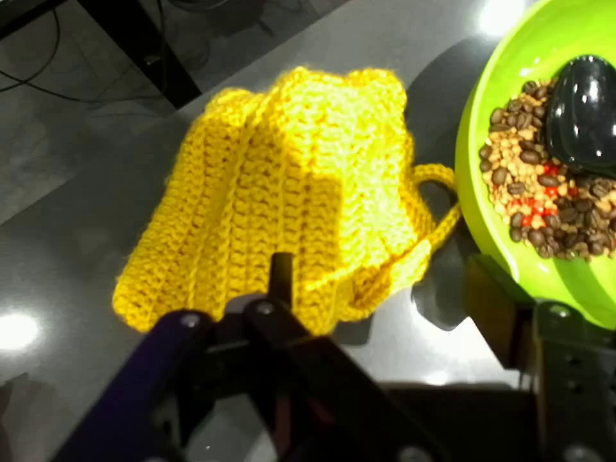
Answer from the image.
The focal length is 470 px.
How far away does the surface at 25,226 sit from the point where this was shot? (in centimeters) 31.9 cm.
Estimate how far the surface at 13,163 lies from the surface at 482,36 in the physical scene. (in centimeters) 130.9 cm.
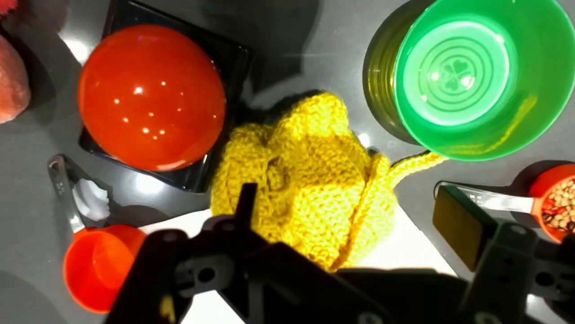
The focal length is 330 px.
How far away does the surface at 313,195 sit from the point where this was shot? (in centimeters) 25.2 cm.
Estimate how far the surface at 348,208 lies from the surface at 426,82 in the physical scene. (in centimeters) 12.1 cm.
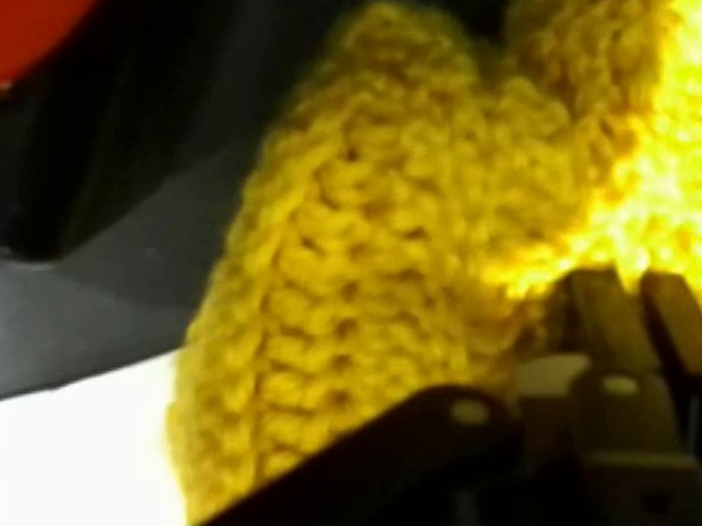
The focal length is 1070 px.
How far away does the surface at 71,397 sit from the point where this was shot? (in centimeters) 23.7 cm.
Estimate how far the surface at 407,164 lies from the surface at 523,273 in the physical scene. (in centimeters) 2.4 cm.
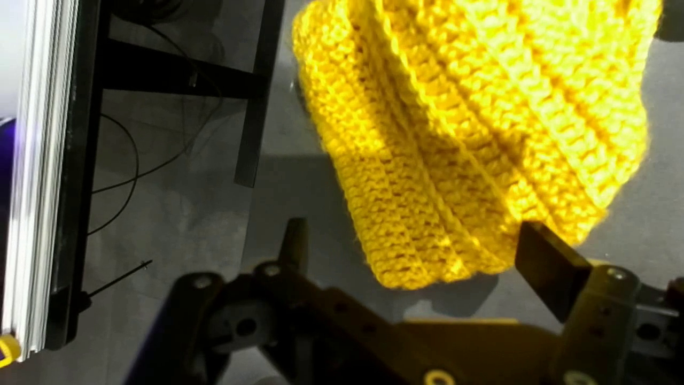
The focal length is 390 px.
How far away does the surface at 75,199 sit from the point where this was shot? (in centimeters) 37.8 cm.
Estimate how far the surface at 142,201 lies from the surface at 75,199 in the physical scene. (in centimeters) 100.6 cm.
